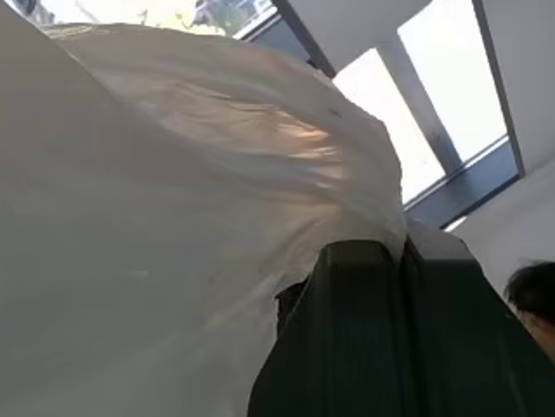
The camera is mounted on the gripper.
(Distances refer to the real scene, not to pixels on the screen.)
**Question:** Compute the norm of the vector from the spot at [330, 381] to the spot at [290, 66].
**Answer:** About 5.9 cm.

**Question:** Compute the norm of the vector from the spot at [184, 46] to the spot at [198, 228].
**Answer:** About 3.7 cm.

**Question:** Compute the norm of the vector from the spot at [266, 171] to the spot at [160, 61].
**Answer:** About 2.7 cm.

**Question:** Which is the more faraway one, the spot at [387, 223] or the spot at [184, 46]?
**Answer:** The spot at [184, 46].

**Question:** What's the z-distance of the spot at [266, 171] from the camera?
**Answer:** About 10.1 cm.

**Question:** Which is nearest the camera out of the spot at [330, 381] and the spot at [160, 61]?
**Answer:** The spot at [330, 381].

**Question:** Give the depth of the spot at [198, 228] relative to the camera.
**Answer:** About 10.8 cm.

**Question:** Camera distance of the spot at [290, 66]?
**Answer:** About 11.1 cm.

